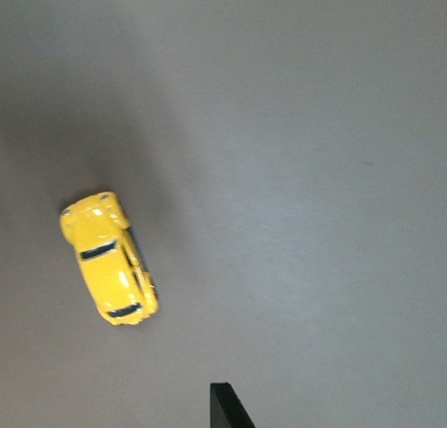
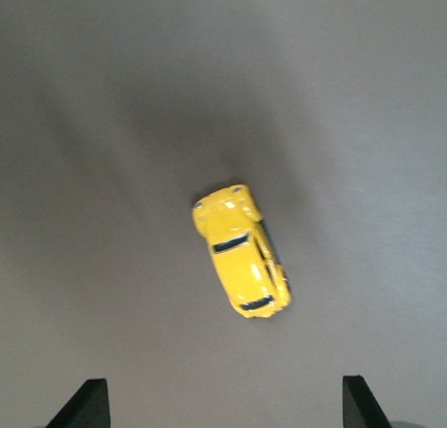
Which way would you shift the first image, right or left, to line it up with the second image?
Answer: Right
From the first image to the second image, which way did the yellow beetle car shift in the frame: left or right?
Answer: Right
